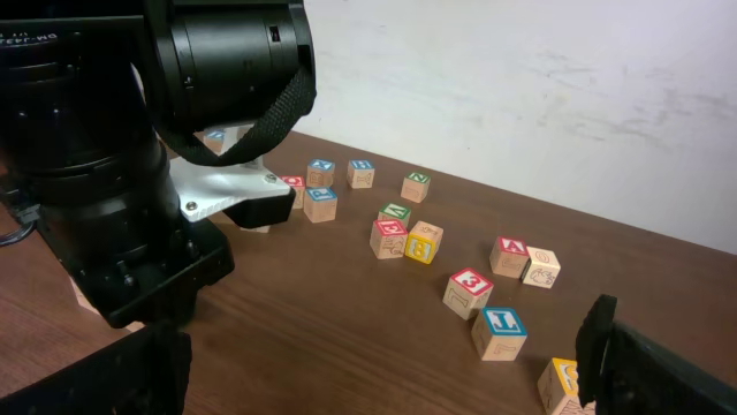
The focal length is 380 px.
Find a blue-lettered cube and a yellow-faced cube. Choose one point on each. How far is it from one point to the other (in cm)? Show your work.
Blue-lettered cube: at (320, 197), depth ≈ 43.7 cm
Yellow-faced cube: at (426, 235), depth ≈ 40.0 cm
Difference across the image ≈ 12.5 cm
Depth difference = 43.7 − 40.0 = 3.7 cm
Distance = √(difference across the image² + depth difference²) = √(12.5² + 3.7²) = 13.0 cm
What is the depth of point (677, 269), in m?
0.474
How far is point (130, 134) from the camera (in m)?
0.150
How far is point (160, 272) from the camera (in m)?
0.183
